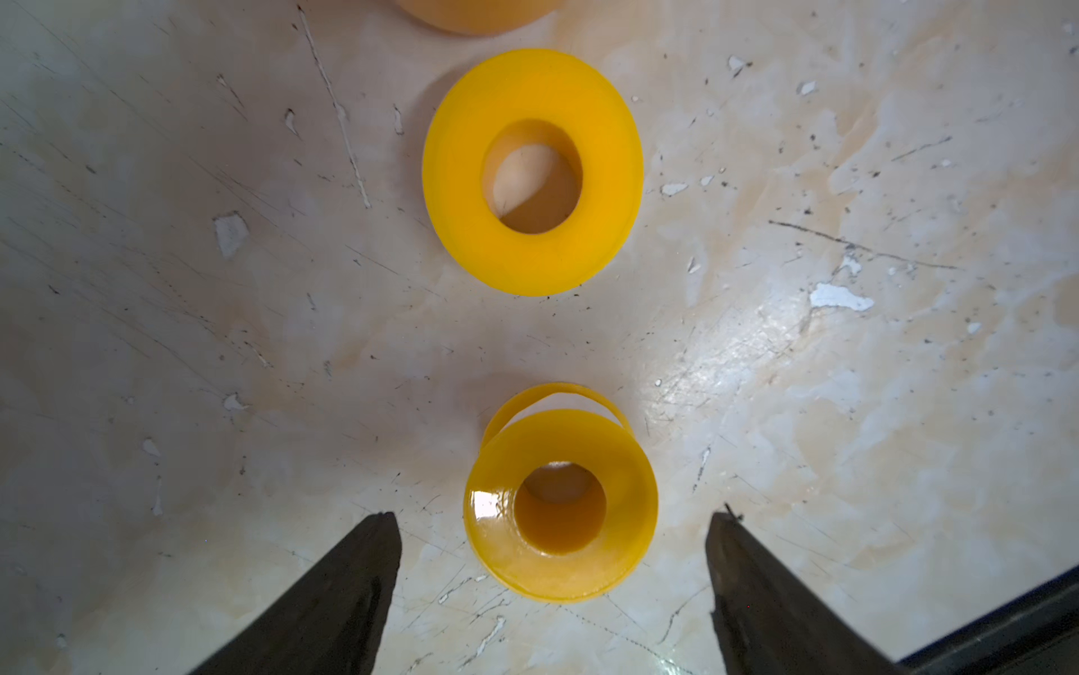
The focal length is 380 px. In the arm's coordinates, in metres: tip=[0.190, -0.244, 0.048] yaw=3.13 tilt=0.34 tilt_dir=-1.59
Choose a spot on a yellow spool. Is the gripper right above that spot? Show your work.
Yellow spool: pixel (560, 552)
Going straight down, the gripper lands at: (543, 467)
Gap right in the image ≈ 0.005 m
Gap up in the image ≈ -0.013 m
Image right, in the arm's axes = (cos(yaw), sin(yaw)) = (cos(3.13), sin(3.13)) = (-1.000, 0.012)
Image up, in the arm's axes = (-sin(yaw), cos(yaw)) = (-0.012, -1.000)
Move = gap right × image right + gap up × image up = 0.005 × (-1.000, 0.012) + (-0.013) × (-0.012, -1.000) = (-0.005, 0.013) m
New position = tip + move = (0.190, -0.244) + (-0.005, 0.013) = (0.185, -0.231) m
Distance to move = √((-0.005)² + 0.013²) = 0.014 m
Lined up (within 0.02 m)? 0.014 < 0.02, so yes
